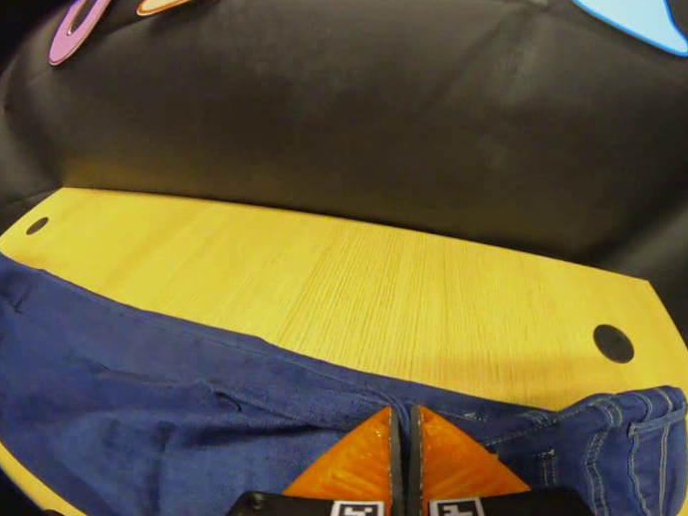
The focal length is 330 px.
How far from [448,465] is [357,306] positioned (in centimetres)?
19.2

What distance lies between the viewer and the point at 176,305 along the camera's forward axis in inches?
10.26

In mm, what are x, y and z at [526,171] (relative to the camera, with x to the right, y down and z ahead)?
(193, -111, 296)

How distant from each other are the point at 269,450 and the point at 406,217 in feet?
1.021

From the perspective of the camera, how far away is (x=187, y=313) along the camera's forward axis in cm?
25.4

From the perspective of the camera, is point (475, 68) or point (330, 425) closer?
point (330, 425)

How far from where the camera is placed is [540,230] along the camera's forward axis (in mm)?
346

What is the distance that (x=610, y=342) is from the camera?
23.1 cm

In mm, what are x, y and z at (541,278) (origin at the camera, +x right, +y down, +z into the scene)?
(224, 24, 315)

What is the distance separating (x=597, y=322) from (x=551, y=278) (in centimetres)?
8.4

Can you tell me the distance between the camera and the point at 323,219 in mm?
390

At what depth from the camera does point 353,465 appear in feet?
0.294

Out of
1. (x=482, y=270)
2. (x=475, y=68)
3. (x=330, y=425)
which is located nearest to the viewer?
(x=330, y=425)

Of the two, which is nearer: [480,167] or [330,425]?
[330,425]

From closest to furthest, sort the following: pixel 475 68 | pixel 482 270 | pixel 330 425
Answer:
1. pixel 330 425
2. pixel 475 68
3. pixel 482 270

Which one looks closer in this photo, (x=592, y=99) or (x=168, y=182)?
(x=592, y=99)

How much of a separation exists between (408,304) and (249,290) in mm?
145

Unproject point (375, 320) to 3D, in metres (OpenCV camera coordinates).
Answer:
(0.026, 0.059, 0.260)

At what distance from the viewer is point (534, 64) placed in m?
0.210

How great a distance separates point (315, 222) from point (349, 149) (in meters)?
0.108

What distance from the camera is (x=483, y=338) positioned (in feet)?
0.801

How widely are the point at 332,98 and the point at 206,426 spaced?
0.326m

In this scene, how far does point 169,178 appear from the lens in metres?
0.390
